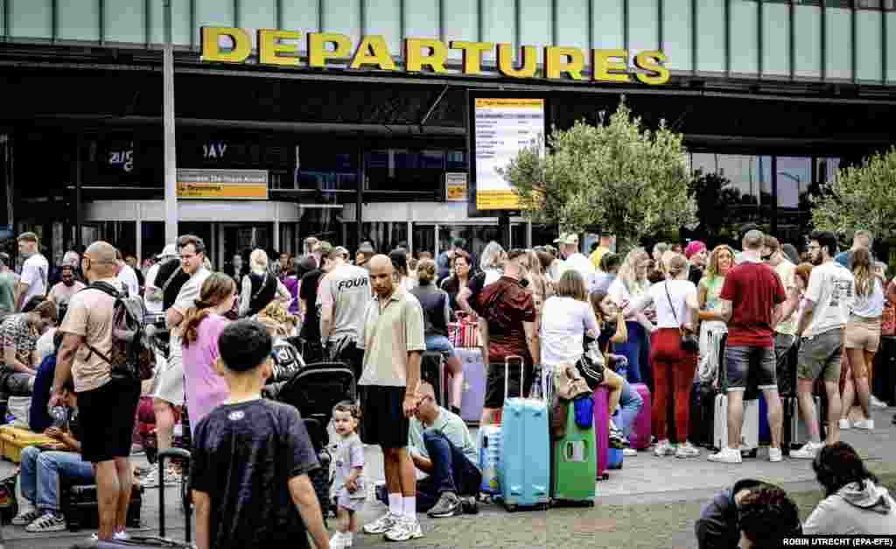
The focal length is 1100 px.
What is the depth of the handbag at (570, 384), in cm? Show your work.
Endpoints: (554, 389), (591, 389)
Actual span ≈ 30.8 cm
Apparent span = 591 - 554 = 37 px
Distance = focal length · actual span / apparent span = 1100 · 30.8 / 37 = 915.7 cm
